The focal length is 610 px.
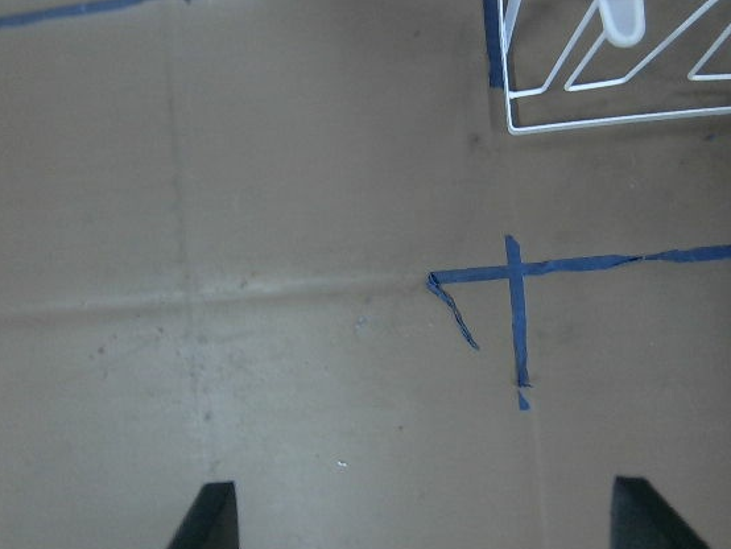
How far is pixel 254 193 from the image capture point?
18.83 inches

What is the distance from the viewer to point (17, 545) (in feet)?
1.659

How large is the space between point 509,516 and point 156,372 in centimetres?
29.2

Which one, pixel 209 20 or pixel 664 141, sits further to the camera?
pixel 209 20

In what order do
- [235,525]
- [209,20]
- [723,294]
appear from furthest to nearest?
1. [209,20]
2. [723,294]
3. [235,525]

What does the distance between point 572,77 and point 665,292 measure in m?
0.167

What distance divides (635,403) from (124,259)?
0.404 m

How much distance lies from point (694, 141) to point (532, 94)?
0.391 feet

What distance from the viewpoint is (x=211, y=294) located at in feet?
1.583

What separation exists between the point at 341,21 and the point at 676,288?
31.7 centimetres

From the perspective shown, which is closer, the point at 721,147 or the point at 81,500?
the point at 721,147

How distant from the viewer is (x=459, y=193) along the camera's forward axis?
1.497 feet

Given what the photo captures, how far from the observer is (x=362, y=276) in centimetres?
46.6

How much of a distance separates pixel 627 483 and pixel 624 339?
0.328 m

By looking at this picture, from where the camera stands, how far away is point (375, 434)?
46.5 cm

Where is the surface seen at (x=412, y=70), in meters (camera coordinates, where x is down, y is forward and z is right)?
(-0.153, 0.461, 0.035)

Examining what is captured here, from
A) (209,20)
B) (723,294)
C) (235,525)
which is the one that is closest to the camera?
(235,525)

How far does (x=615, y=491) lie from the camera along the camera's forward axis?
0.142 metres

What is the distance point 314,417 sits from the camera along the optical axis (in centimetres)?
47.1

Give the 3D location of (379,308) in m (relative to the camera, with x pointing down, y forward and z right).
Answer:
(0.025, 0.464, 0.010)

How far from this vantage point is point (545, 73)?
44.7cm

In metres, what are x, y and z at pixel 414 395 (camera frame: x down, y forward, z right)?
(0.091, 0.460, 0.037)

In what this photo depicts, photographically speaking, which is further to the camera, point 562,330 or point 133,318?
point 133,318
